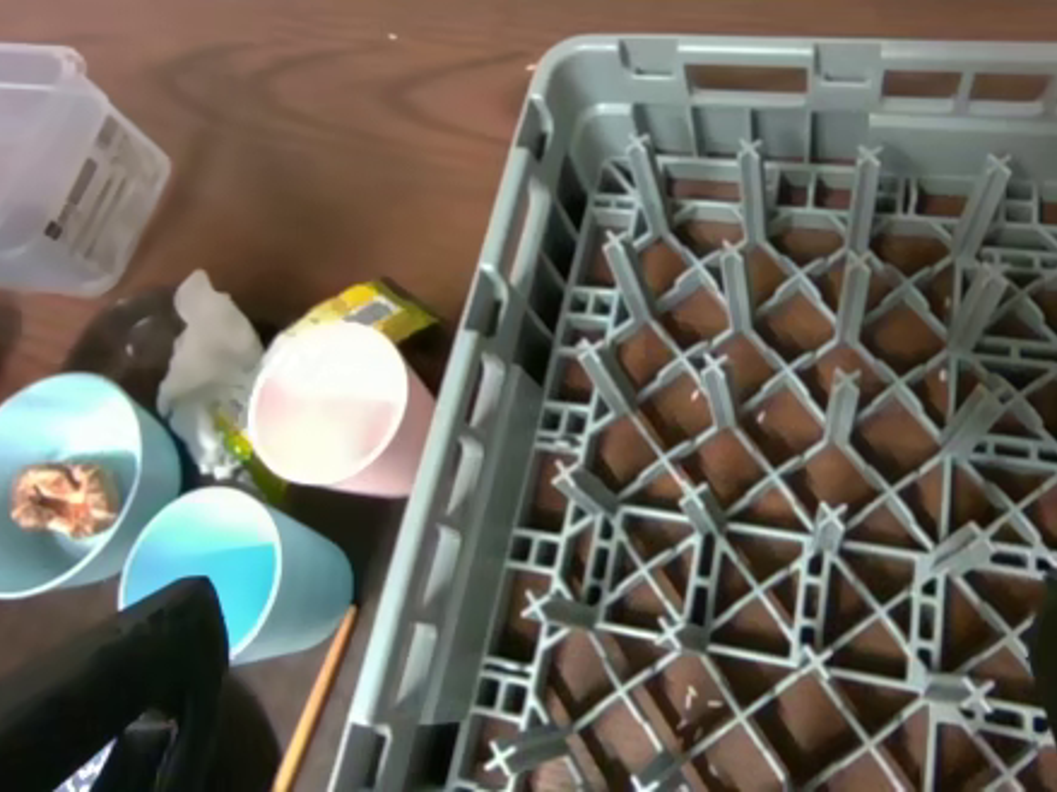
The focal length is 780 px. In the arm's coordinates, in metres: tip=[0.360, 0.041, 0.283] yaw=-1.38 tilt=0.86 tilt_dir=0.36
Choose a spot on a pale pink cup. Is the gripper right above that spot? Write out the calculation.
Pale pink cup: pixel (340, 408)
Spot straight below the gripper: (754, 684)
Offset right in the picture ~ -0.175 m
Offset up in the picture ~ 0.112 m
Picture right, in the arm's axes = (cos(yaw), sin(yaw)) = (cos(-1.38), sin(-1.38)) = (0.190, -0.982)
Picture up, in the arm's axes = (-sin(yaw), cos(yaw)) = (0.982, 0.190)
Move = offset right * picture right + offset up * picture up = -0.175 * (0.190, -0.982) + 0.112 * (0.982, 0.190) = (0.077, 0.193) m
Target = tip + move = (0.360, 0.041) + (0.077, 0.193) = (0.437, 0.234) m
Length of the move = sqrt(0.077**2 + 0.193**2) = 0.208 m
Lined up (within 0.02 m)? 0.208 >= 0.02, so no
